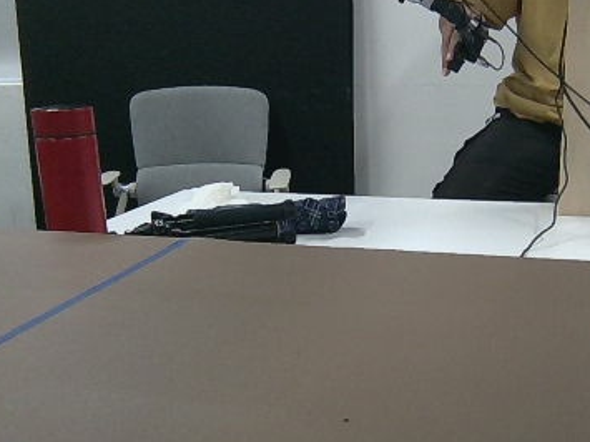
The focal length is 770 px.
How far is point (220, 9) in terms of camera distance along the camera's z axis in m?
2.536

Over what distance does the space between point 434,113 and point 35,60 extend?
1.369 metres

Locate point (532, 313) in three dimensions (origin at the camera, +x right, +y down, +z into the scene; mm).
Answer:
(169, 65, 536)

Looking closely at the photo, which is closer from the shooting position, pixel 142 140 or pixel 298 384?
pixel 298 384

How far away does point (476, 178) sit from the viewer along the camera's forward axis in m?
1.507

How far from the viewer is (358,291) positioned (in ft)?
1.979

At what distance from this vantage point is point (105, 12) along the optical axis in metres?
2.640

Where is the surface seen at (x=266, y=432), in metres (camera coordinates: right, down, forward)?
(-0.015, 0.109, 0.395)

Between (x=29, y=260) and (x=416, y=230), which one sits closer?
(x=29, y=260)

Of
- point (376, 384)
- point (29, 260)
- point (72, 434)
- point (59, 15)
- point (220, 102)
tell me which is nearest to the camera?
point (72, 434)

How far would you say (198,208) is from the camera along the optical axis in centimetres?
115.1

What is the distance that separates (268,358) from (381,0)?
217.0cm

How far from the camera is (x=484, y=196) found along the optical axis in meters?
1.503

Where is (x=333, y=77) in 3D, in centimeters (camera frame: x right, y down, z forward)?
(12.4, -45.8, 249.2)

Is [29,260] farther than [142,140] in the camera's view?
No

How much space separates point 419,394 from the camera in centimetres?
42.6

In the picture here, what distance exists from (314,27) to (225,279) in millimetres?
1948

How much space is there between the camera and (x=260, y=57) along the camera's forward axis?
8.314 feet

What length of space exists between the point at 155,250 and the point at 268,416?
369 mm

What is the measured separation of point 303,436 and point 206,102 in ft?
7.079

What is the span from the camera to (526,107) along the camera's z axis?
1.620 m

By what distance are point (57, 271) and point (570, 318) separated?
1.421 feet

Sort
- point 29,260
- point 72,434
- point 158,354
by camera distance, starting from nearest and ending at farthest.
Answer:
point 72,434 < point 158,354 < point 29,260
